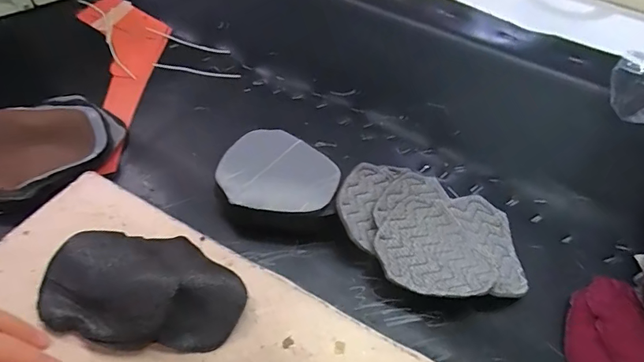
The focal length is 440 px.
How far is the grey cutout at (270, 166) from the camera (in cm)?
40.2
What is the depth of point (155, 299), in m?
0.295
